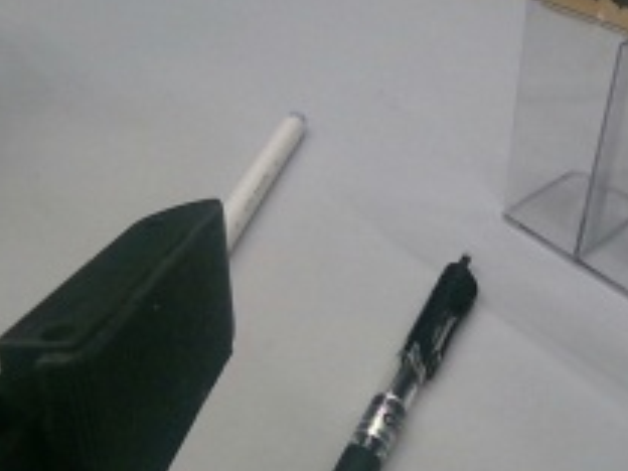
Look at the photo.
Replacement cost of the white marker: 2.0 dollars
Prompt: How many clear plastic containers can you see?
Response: I can see one clear plastic container.

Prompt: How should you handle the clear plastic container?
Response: Gently, to avoid scratching or cracking it

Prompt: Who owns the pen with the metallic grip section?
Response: Can't tell from the photo

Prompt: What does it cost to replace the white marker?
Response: 2.0 dollars

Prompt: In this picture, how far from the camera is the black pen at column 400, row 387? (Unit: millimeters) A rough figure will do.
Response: 210

